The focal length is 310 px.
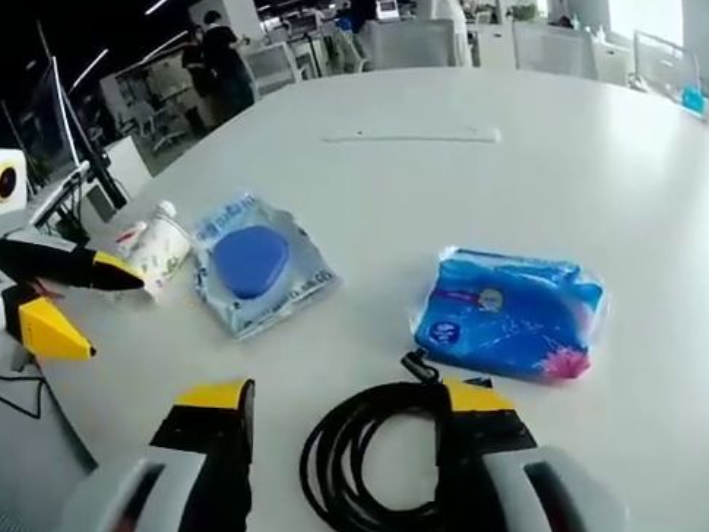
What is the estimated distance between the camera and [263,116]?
2.464 ft

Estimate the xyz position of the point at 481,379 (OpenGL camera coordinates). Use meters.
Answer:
(0.080, -0.071, -0.172)

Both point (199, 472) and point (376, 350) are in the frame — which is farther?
point (376, 350)

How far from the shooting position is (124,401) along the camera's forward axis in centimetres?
21.6

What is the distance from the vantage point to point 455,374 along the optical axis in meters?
0.195

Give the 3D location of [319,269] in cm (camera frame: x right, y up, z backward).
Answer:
(-3.1, -0.3, -27.5)

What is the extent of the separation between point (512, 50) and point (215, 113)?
360.1 cm

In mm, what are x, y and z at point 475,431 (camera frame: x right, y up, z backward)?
(30, -42, -65)

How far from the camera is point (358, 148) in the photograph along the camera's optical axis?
465 mm

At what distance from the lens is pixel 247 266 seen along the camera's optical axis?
0.981 ft

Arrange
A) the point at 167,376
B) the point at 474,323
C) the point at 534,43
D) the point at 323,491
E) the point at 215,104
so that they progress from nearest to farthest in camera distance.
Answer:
the point at 323,491
the point at 474,323
the point at 167,376
the point at 534,43
the point at 215,104

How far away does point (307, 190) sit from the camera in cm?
40.1

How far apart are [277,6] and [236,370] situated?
4.260m

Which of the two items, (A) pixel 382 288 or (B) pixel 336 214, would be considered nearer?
(A) pixel 382 288

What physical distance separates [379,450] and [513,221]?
24.6cm

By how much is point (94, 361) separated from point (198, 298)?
16.8cm

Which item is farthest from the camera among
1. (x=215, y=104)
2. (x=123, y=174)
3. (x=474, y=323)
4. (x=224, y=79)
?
(x=215, y=104)

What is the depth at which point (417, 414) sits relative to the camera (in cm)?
18.2

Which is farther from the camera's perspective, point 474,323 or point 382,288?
point 382,288

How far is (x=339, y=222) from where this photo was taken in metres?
0.337

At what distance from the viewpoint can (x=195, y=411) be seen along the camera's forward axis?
78 millimetres

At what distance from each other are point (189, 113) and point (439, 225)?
4661 mm

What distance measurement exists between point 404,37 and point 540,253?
1417 mm
